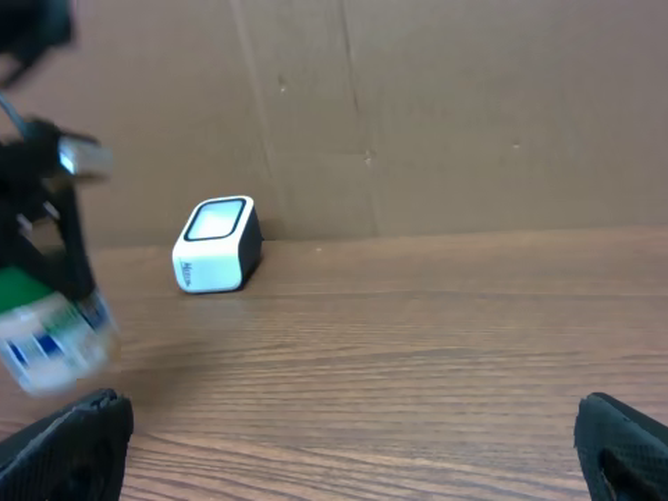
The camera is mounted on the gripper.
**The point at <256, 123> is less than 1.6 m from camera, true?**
yes

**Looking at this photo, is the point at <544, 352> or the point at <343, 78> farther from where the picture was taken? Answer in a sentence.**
The more distant is the point at <343, 78>.

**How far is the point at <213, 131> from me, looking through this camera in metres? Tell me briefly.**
Maybe 0.681 m.

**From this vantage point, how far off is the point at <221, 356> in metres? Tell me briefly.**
Looks like 0.457 m.

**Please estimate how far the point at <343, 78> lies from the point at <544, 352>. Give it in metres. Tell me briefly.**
Straight line: 0.410 m.

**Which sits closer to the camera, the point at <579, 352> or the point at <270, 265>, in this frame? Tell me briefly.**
Going with the point at <579, 352>.

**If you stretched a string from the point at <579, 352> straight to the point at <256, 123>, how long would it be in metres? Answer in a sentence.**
It comes to 0.503 m.

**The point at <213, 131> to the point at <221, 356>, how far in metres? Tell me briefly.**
Somewhere around 0.367 m.

